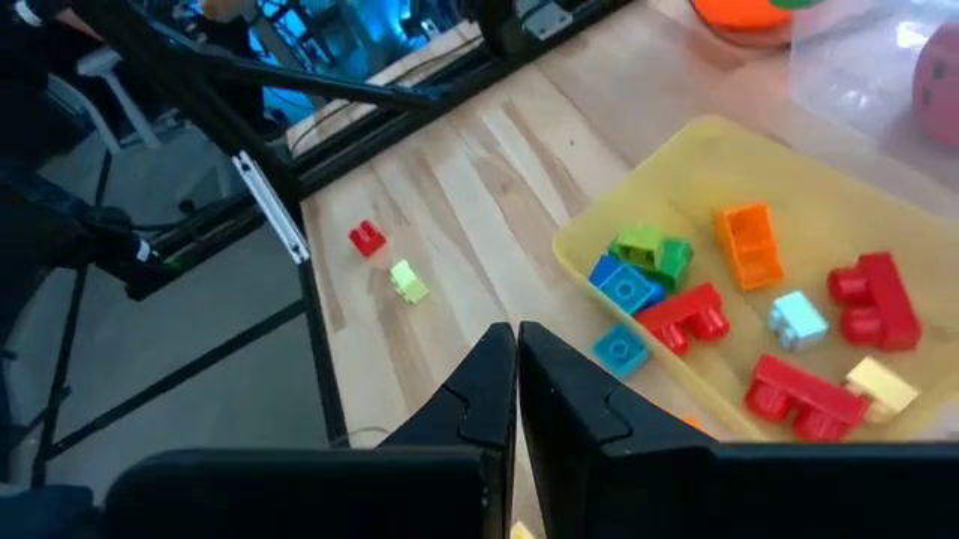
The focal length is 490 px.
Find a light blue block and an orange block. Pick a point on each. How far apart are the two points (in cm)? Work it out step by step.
Light blue block: pixel (797, 322), depth ≈ 34.0 cm
Orange block: pixel (740, 222), depth ≈ 37.9 cm
Gap across the image ≈ 7.6 cm
Depth gap = 37.9 - 34.0 = 3.9 cm
Total distance = √(gap across the image² + depth gap²) = √(7.6² + 3.9²) = 8.5 cm
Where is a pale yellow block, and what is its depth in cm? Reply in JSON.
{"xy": [874, 382], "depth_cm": 30.4}
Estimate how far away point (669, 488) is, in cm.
4.3
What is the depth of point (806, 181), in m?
0.410
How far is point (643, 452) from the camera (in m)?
0.055
